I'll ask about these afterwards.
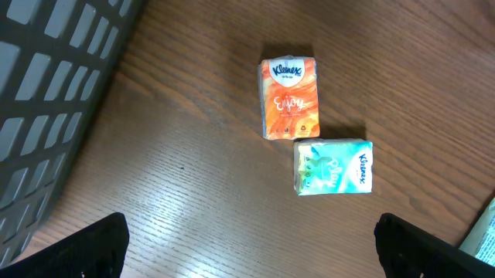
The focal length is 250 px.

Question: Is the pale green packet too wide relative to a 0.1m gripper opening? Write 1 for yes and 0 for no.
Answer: 0

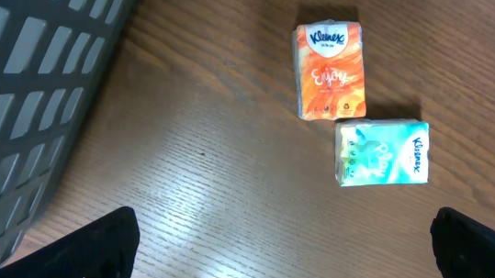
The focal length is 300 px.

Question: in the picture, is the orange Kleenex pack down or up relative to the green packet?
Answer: Up.

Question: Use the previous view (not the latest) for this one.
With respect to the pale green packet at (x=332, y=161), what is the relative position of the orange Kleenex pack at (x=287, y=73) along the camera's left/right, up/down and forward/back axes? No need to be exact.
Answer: 0.04m left, 0.08m up, 0.01m back.

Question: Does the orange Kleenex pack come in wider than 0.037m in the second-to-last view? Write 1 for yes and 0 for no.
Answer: 1

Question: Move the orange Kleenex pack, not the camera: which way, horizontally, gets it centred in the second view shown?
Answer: Left.

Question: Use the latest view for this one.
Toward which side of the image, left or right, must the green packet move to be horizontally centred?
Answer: Left.

